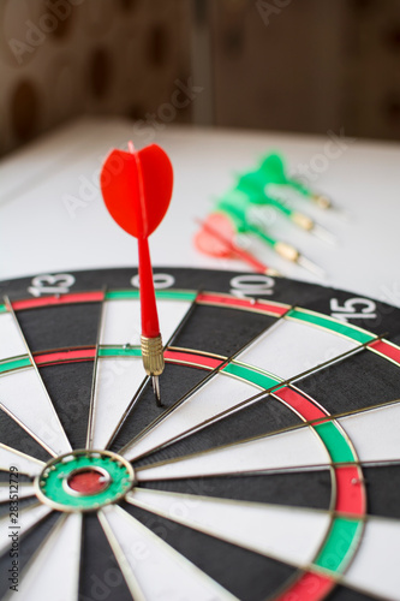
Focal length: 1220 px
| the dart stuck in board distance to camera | 41.6 cm |
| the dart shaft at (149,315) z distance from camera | 42.8 cm |
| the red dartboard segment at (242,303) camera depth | 53.0 cm |
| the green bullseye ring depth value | 42.0 cm |
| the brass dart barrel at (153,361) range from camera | 44.0 cm |
